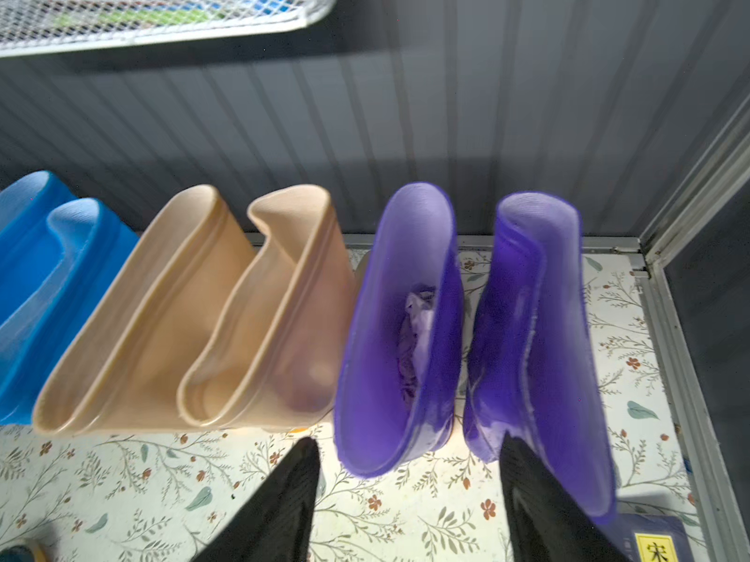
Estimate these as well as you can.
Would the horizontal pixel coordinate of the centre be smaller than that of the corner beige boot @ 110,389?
no
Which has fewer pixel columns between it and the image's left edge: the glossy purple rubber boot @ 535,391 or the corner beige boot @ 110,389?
the corner beige boot
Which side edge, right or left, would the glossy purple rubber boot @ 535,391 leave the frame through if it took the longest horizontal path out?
left
